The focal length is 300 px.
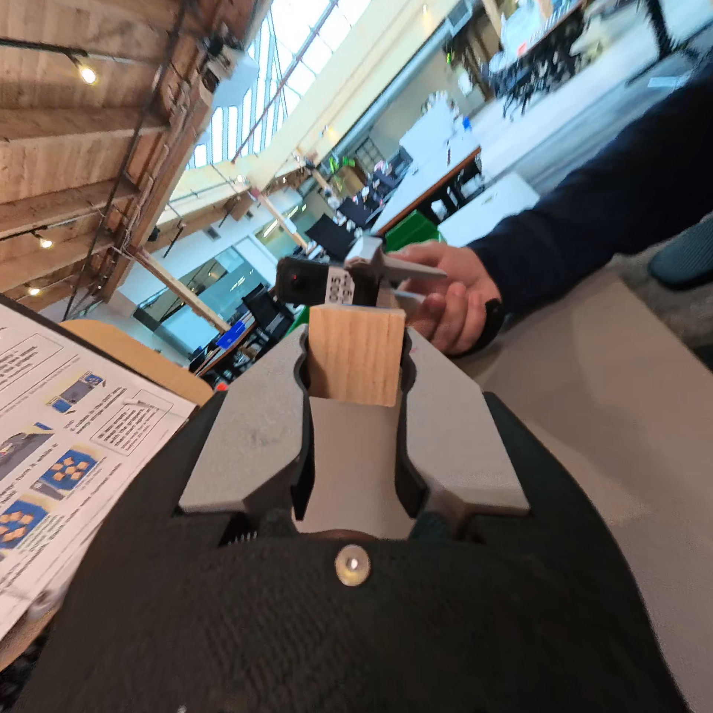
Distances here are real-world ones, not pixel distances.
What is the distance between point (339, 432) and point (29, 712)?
0.348 meters

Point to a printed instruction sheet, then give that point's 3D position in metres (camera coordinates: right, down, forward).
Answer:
[69,443], at (-0.330, 0.101, 0.344)

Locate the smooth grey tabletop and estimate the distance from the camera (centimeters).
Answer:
[578, 405], 19.9 centimeters

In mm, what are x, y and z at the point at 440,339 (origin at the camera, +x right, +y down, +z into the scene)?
(67, -14, 237)

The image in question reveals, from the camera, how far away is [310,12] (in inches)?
185.27

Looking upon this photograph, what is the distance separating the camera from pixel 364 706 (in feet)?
0.121

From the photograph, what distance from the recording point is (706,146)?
0.748 ft

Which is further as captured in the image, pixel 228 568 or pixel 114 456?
pixel 114 456

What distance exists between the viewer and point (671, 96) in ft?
0.792

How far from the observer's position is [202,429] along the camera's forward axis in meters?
0.079

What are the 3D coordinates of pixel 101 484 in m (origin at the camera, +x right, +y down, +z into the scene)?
(-0.286, 0.143, 0.336)

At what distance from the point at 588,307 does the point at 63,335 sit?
604 mm

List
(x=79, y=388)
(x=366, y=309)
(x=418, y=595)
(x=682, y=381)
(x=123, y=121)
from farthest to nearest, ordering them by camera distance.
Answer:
(x=123, y=121) > (x=79, y=388) > (x=682, y=381) > (x=366, y=309) > (x=418, y=595)

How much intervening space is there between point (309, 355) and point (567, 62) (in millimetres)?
6906

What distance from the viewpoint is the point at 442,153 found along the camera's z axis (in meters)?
2.447

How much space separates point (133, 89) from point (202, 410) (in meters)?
5.305

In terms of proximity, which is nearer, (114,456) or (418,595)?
(418,595)

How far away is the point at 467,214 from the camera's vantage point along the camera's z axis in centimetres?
66.6

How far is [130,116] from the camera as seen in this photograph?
361.7cm
